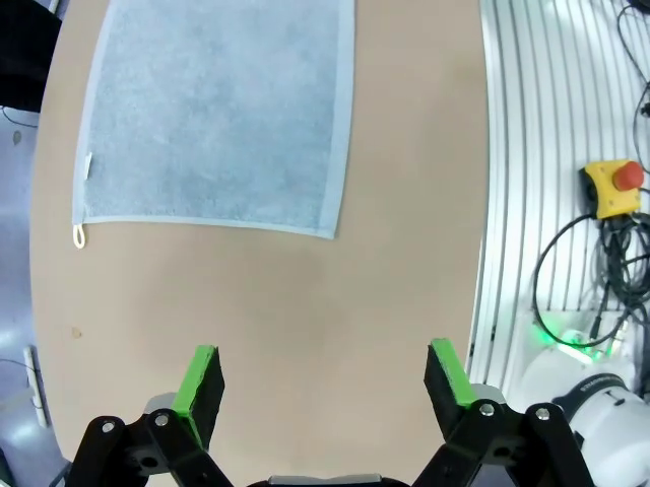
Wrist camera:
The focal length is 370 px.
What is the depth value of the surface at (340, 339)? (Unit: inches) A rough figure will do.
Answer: 15 in
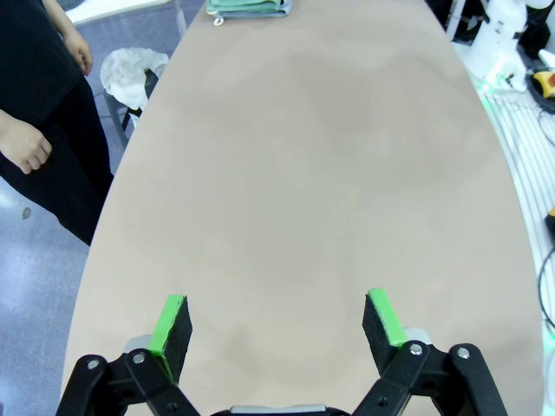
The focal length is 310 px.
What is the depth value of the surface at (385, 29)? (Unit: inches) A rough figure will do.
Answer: 23 in
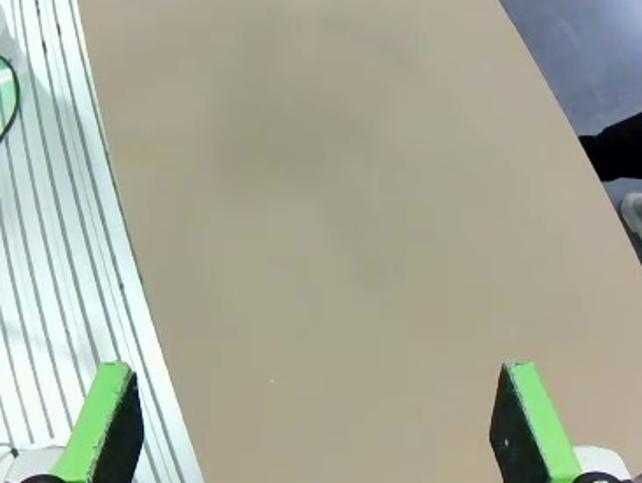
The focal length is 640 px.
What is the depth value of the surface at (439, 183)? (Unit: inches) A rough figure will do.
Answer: 31 in
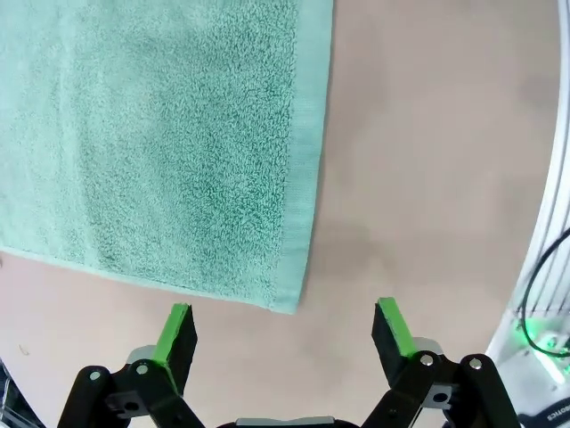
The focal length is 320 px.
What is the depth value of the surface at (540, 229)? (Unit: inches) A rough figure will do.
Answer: 12 in
